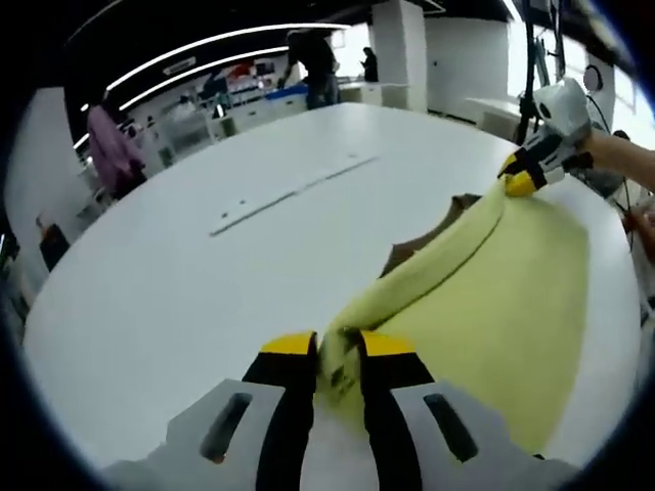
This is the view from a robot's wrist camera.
How far into the scene is the spot at pixel column 397, row 73, counting from the camera, in mm? A rough figure will do. Answer in JSON.
=> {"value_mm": 3099}
Can you see whether the spot at pixel column 155, row 265 or the spot at pixel column 505, row 254 is farther from the camera? Answer in JSON.
=> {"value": "spot at pixel column 155, row 265"}
What is the depth value of the spot at pixel column 273, row 359, in mm? A rough figure will do. Answer in JSON.
=> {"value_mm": 79}
